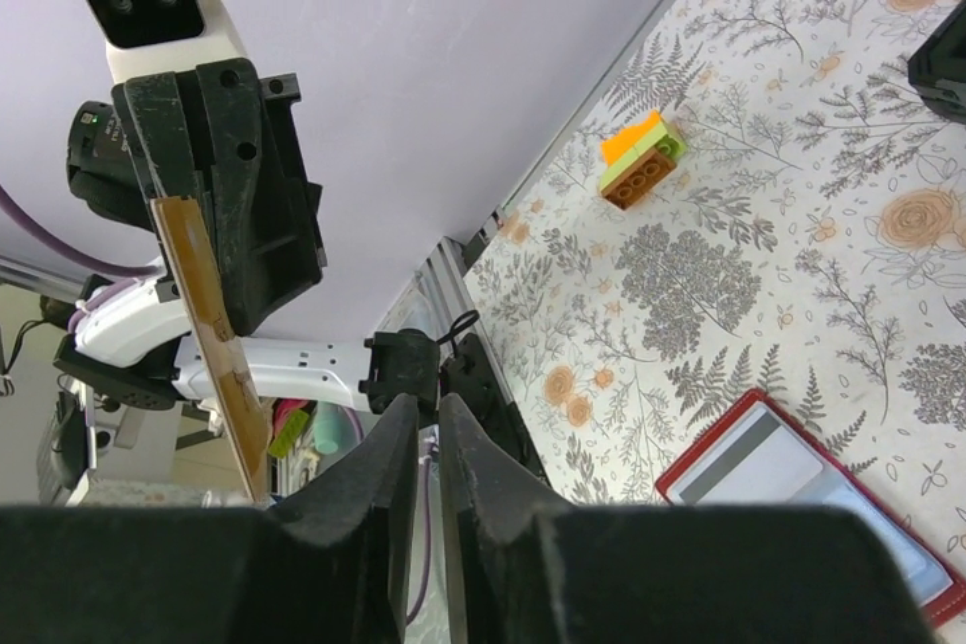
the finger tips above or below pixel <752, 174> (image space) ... below
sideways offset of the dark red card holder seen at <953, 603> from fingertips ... 28 millimeters right
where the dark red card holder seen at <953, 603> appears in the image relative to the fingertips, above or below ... below
